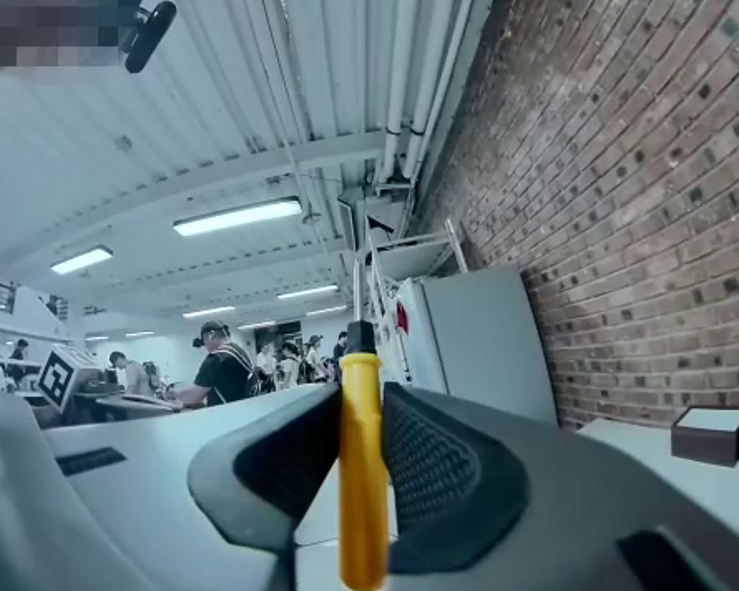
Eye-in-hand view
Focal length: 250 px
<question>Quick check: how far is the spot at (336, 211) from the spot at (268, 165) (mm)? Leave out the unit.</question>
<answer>1308</answer>
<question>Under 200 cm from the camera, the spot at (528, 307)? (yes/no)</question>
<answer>Yes.</answer>
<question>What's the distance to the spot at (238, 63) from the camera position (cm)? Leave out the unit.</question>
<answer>107.2</answer>
